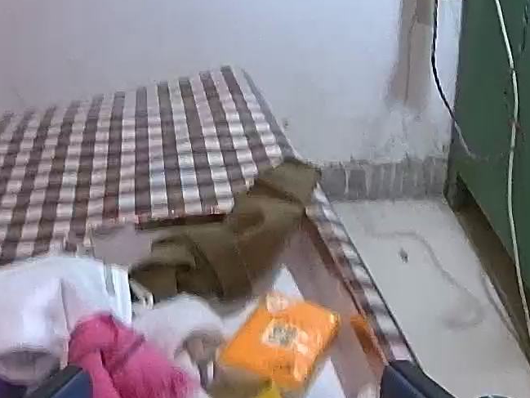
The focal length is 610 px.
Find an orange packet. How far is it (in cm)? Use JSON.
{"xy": [282, 334], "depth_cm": 36.3}
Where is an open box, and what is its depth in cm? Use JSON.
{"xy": [319, 257], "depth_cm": 44.3}
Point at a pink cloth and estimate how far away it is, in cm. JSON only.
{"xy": [127, 379], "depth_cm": 29.3}
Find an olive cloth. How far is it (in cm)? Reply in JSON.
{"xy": [233, 232], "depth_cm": 42.6}
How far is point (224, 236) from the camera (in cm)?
42.2
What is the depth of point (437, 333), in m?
1.032
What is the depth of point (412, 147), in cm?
135.6
